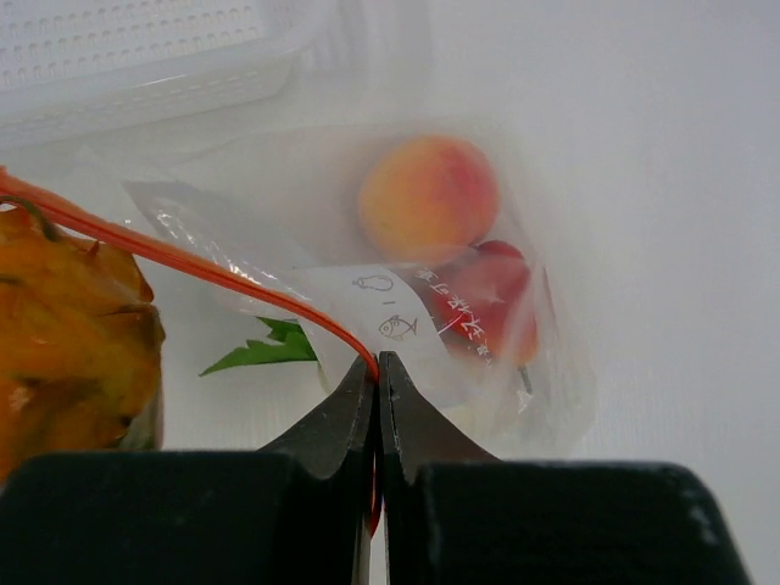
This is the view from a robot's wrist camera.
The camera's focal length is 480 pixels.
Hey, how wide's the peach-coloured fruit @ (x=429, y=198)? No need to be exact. 4 inches
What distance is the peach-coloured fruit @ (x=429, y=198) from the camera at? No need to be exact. 13 inches
